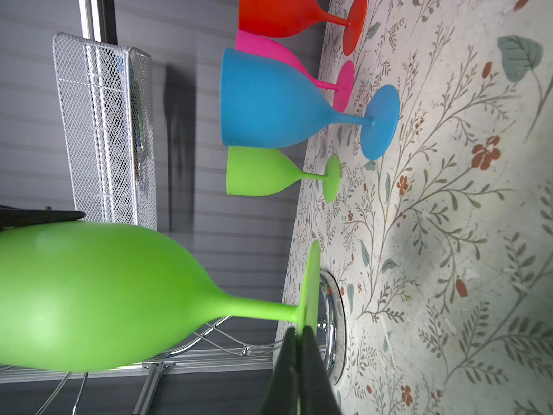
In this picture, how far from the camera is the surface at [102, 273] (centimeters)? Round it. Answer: 12
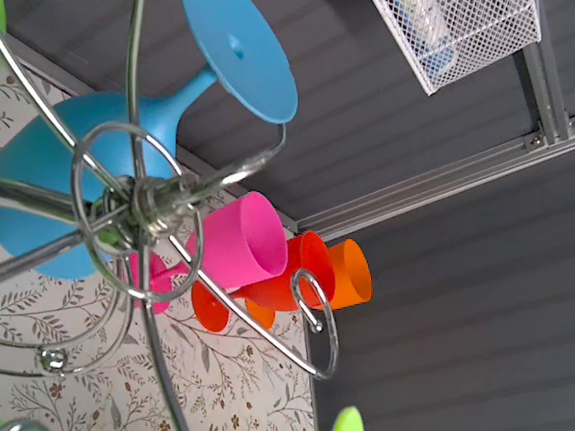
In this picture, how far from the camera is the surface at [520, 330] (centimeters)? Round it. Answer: 81
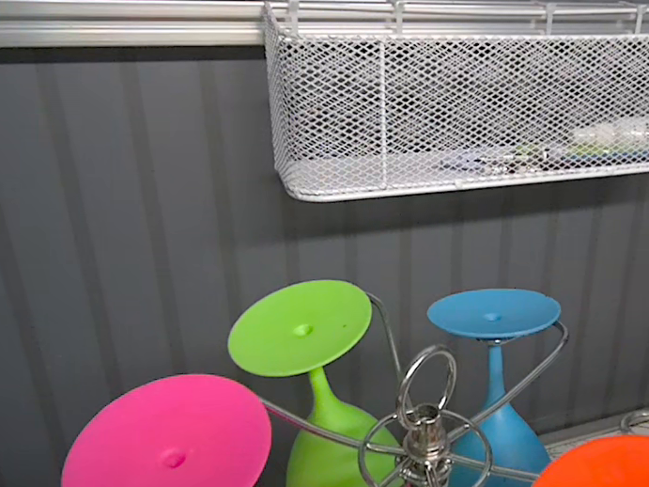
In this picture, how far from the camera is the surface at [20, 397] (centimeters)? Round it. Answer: 62
